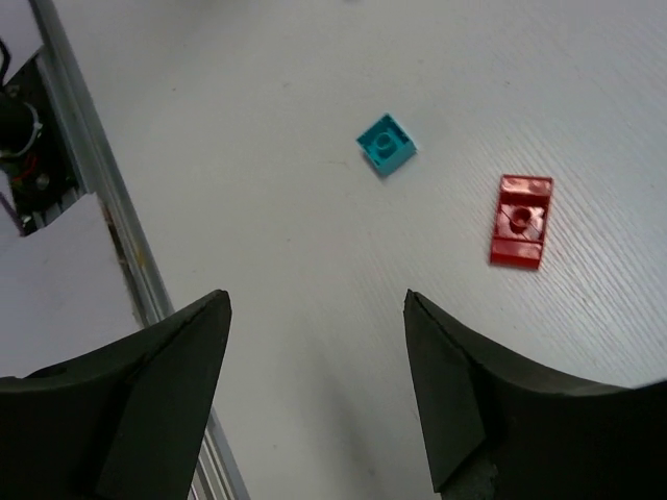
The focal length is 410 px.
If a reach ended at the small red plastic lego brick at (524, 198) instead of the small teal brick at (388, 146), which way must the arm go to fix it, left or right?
left
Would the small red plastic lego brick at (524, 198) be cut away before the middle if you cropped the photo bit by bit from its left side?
no
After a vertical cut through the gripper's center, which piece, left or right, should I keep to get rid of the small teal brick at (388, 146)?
left
